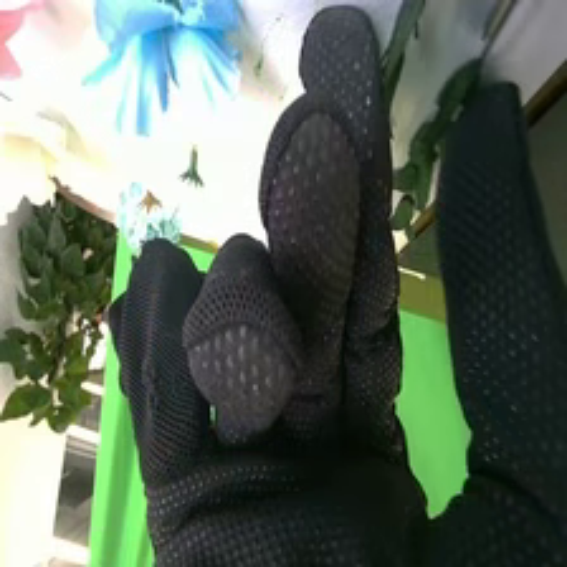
closer one? the surface at (x=115, y=494) / the surface at (x=24, y=502) -> The surface at (x=115, y=494).
closer one? the surface at (x=82, y=441) / the surface at (x=122, y=426) -> The surface at (x=122, y=426).
Give me the direct distance from the surface at (x=24, y=502) to the surface at (x=46, y=229). Roughly is fine. -> 1.5m.
